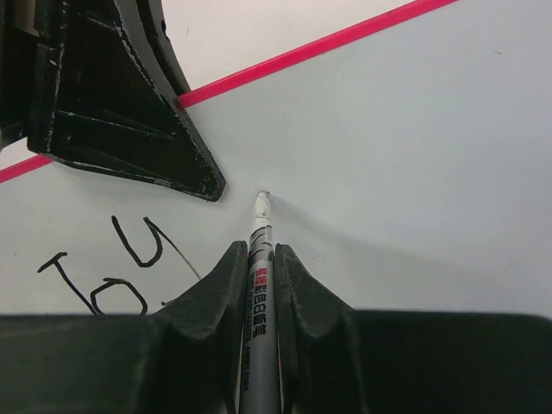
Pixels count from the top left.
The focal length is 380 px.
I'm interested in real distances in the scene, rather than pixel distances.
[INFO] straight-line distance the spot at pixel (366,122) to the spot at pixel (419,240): 0.073 meters.
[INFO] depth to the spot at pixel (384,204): 0.195 meters.
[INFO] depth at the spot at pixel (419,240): 0.204 meters.
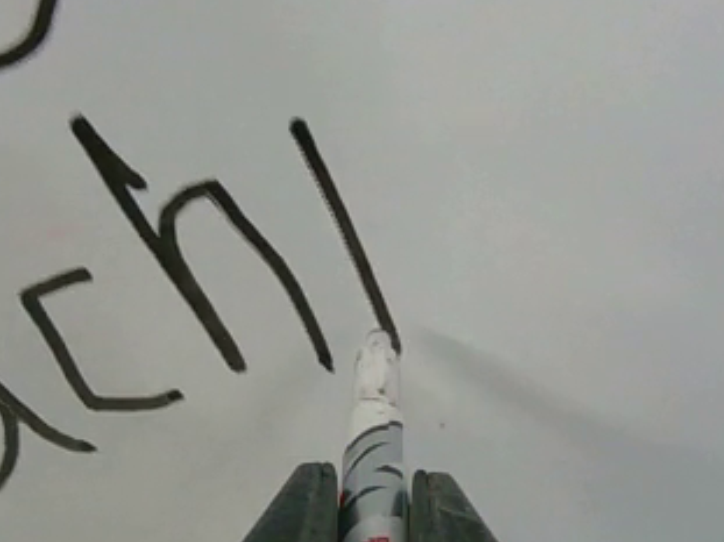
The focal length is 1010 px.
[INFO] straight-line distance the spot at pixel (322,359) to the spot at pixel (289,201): 0.035 meters.
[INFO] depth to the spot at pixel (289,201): 0.191 meters.
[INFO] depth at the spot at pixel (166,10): 0.174 meters.
